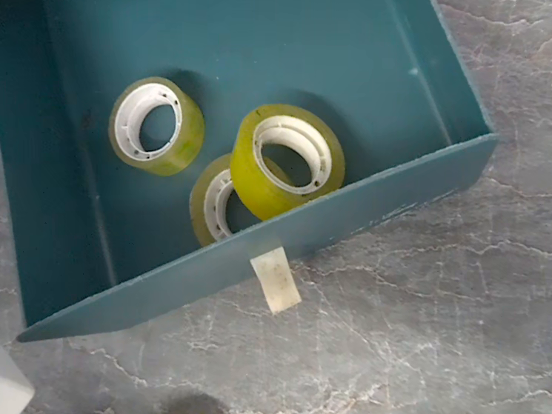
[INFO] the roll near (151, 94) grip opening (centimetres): 5
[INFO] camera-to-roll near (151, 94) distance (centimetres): 25
